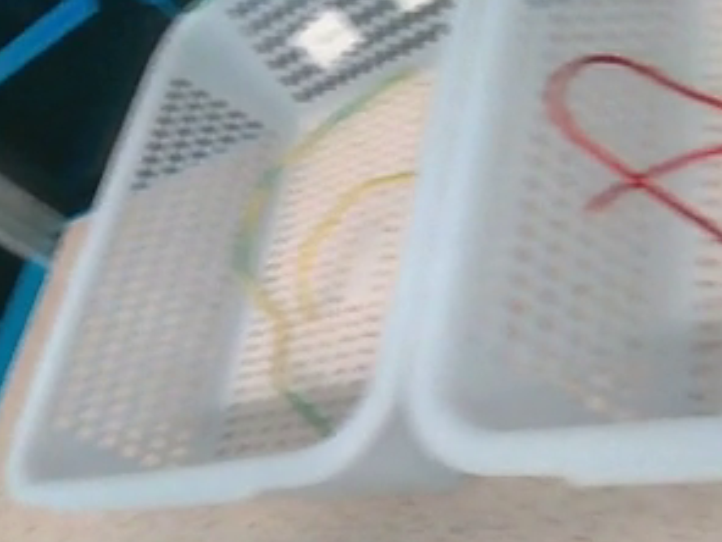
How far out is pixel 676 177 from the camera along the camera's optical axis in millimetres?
413

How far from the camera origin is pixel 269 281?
0.583 meters

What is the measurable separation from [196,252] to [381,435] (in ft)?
0.947

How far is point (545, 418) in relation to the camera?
322mm

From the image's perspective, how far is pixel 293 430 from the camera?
0.495 meters

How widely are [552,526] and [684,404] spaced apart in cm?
6.8

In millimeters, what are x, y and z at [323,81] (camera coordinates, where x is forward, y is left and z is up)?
(627, 26, 122)

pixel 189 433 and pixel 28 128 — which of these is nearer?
pixel 189 433

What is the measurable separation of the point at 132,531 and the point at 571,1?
376mm

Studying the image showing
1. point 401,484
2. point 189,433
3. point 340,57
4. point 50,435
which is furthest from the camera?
point 340,57

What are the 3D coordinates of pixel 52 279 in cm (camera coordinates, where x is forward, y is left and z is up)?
(84.0, 27.8, -0.8)

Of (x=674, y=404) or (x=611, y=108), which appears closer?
(x=674, y=404)

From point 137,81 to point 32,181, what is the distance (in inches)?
8.40

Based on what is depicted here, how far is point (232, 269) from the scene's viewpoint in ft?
1.942

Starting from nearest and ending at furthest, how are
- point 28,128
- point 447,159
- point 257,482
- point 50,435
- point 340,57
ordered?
point 257,482
point 447,159
point 50,435
point 340,57
point 28,128

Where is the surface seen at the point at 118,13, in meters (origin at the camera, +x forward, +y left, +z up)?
(0.662, 0.169, 0.179)

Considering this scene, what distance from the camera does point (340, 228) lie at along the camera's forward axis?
22.18 inches

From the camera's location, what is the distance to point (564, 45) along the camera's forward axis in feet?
1.330

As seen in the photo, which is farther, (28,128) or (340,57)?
(28,128)

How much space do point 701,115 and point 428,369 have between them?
193 millimetres

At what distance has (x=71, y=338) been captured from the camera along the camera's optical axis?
0.512 m

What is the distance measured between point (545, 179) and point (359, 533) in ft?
0.601

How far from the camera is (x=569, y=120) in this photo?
1.281 feet
